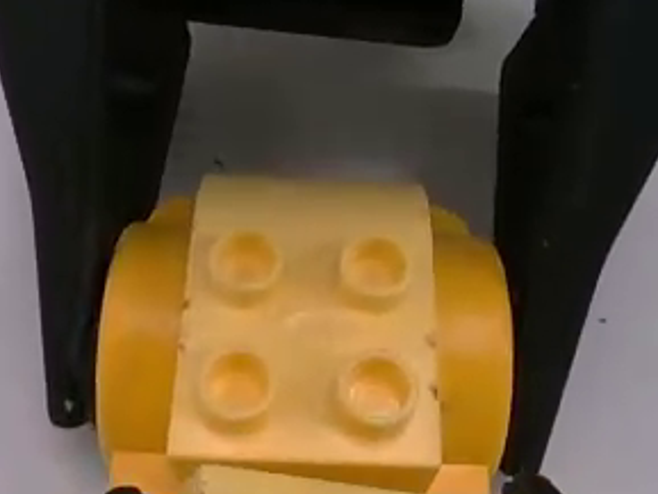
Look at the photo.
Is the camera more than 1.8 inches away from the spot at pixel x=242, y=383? Yes
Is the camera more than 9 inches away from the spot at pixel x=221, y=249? No
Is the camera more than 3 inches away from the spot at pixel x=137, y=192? Yes
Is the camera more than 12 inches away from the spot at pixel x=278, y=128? No
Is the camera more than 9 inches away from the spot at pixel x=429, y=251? No
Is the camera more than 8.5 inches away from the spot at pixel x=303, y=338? No
